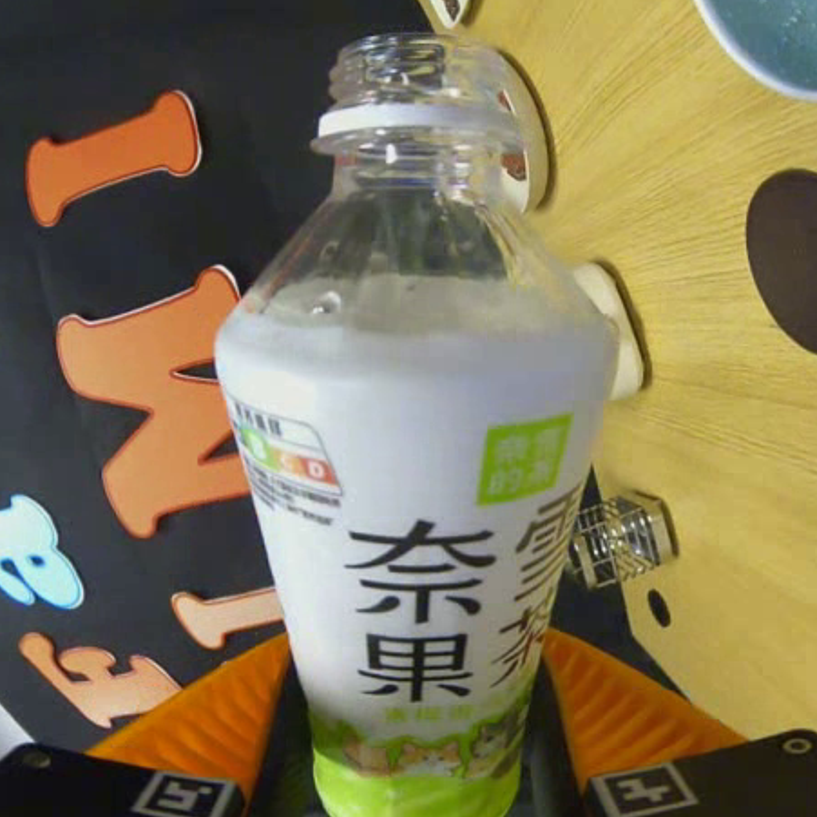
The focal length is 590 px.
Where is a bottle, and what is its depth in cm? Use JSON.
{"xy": [412, 341], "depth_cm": 6.7}
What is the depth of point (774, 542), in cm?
31.8
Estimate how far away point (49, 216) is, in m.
0.70
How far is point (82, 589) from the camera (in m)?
0.77
